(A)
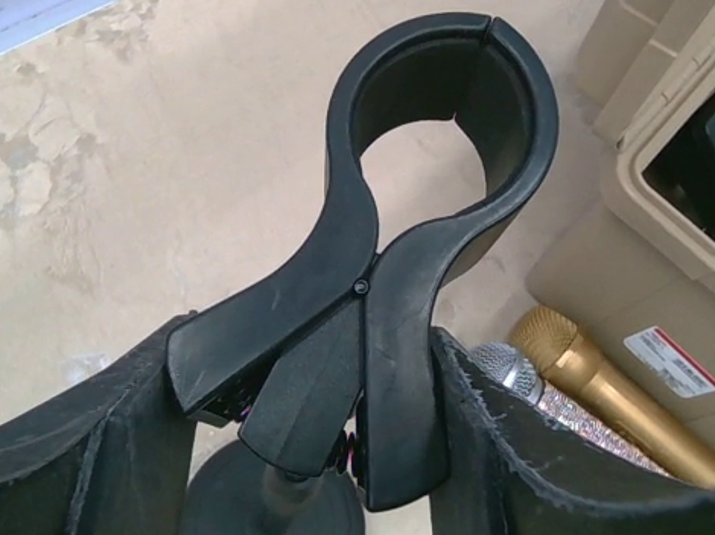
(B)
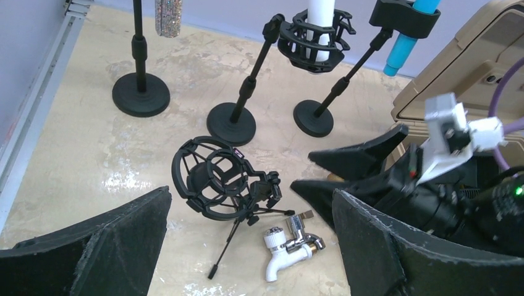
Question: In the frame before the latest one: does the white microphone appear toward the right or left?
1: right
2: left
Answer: 1: right

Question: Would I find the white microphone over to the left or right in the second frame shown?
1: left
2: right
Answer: 1: left

